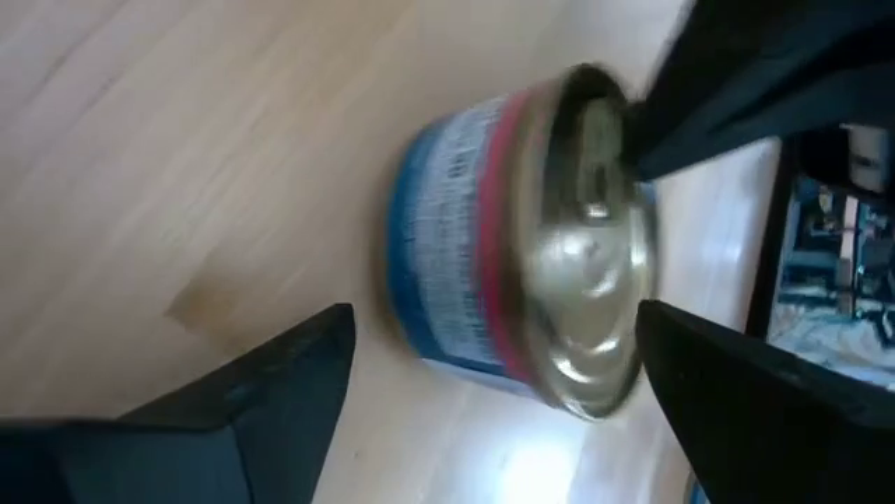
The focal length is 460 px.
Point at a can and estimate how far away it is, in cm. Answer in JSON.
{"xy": [520, 233], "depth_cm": 9.7}
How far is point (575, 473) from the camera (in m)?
0.22
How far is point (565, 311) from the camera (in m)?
0.11
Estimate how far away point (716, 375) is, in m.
0.08
